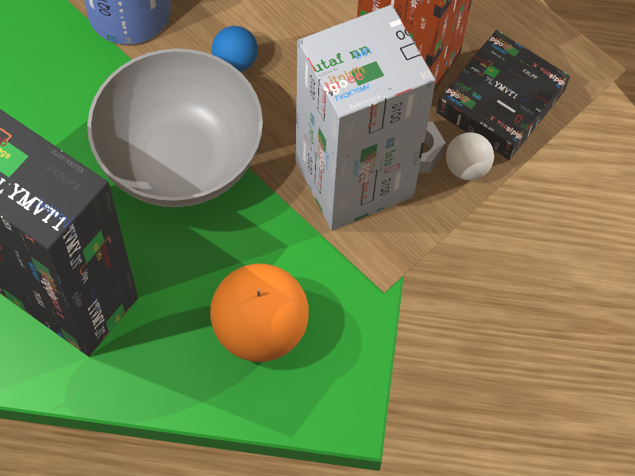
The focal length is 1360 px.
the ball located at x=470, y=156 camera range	1.116 meters.
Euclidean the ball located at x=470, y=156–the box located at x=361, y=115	0.175 meters.
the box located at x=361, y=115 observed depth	0.970 meters.
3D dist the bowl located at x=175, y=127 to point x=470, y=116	0.250 meters.
